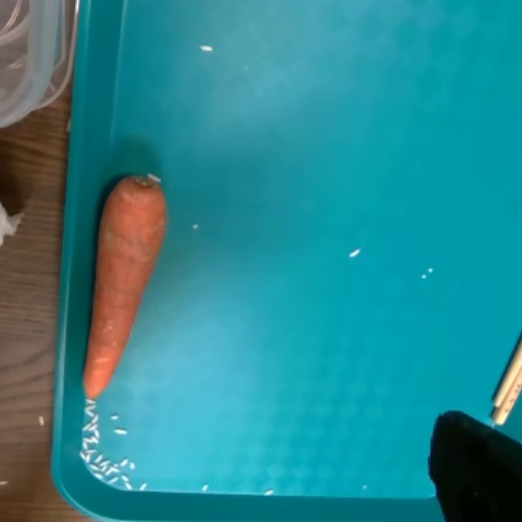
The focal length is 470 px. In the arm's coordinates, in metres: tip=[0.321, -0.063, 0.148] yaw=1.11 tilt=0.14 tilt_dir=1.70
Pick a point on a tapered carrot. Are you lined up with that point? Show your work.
Tapered carrot: pixel (135, 216)
Where the gripper would land: (171, 216)
Error right in the picture ≈ -0.017 m
Error up in the picture ≈ 0.009 m
Picture right, in the arm's axes = (cos(yaw), sin(yaw)) = (cos(1.11), sin(1.11)) = (0.445, 0.896)
Picture up, in the arm's axes = (-sin(yaw), cos(yaw)) = (-0.896, 0.445)
Move = error right × picture right + error up × picture up = -0.017 × (0.445, 0.896) + 0.009 × (-0.896, 0.445) = (-0.016, -0.011) m
Goal = tip + move = (0.321, -0.063) + (-0.016, -0.011) = (0.305, -0.074) m
Distance to move = √((-0.016)² + (-0.011)²) = 0.019 m
Lined up (within 0.02 m)? 0.019 < 0.02, so yes
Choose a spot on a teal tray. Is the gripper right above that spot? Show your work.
Teal tray: pixel (373, 138)
Where the gripper would land: (171, 216)
Error right in the picture ≈ 0.100 m
Error up in the picture ≈ 0.039 m
Picture right, in the arm's axes = (cos(yaw), sin(yaw)) = (cos(1.11), sin(1.11)) = (0.445, 0.896)
Picture up, in the arm's axes = (-sin(yaw), cos(yaw)) = (-0.896, 0.445)
Move = error right × picture right + error up × picture up = 0.100 × (0.445, 0.896) + 0.039 × (-0.896, 0.445) = (0.010, 0.107) m
Goal = tip + move = (0.321, -0.063) + (0.010, 0.107) = (0.331, 0.044) m
Distance to move = √(0.010² + 0.107²) = 0.107 m
Lined up (within 0.02 m)? 0.107 ≥ 0.02, so no
